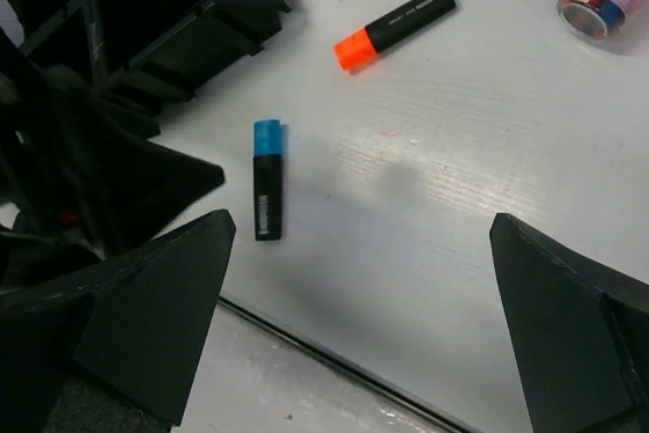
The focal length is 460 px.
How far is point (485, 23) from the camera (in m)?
0.344
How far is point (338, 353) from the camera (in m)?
0.338
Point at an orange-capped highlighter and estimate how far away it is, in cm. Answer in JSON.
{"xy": [393, 26], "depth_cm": 36.0}
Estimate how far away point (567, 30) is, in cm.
31.6
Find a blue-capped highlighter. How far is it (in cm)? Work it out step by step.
Location: (266, 178)
Endpoints: (268, 119), (268, 240)
Size in the image = 240 − 119 = 121 px
True size ≈ 10.4 cm
Distance from the camera = focal length × true size / size in the image = 460 × 10.4 / 121 = 39.5 cm
